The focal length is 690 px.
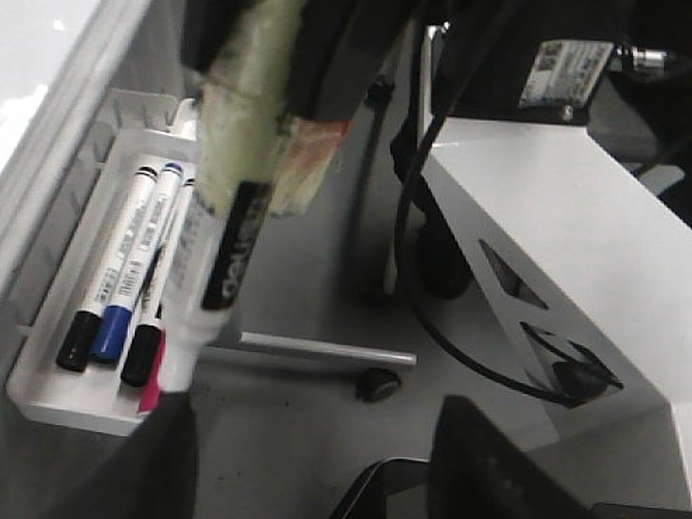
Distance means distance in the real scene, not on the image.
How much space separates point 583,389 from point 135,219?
31.9cm

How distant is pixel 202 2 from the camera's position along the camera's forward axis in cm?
11.4

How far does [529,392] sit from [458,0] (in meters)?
0.271

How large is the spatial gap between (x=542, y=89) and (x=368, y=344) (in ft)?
2.691

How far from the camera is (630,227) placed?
1.453ft

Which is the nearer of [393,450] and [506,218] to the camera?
[506,218]

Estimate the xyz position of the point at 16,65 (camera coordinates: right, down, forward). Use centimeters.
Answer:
(-12.6, -7.4, 25.9)

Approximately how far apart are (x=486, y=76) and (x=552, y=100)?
0.050 metres

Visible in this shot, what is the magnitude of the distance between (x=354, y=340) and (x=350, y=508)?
326 mm

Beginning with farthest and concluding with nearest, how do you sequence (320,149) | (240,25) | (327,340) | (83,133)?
(327,340) → (83,133) → (320,149) → (240,25)

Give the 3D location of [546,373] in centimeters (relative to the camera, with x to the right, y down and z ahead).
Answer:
(14.1, 8.1, 49.9)

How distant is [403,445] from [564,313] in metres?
0.723

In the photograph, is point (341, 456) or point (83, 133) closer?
point (83, 133)

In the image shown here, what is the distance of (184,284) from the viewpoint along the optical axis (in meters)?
0.133

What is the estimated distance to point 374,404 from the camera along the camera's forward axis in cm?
114.0

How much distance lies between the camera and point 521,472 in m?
0.090

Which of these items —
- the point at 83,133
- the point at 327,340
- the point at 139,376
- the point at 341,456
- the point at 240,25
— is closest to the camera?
the point at 240,25

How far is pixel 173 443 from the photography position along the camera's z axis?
0.095 meters

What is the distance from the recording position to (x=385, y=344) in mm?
1201

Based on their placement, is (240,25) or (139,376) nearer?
(240,25)

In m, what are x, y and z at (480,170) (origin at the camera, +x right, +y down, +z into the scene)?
(0.082, -0.054, 0.425)

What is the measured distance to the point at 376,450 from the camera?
43.29 inches

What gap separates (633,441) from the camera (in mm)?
467
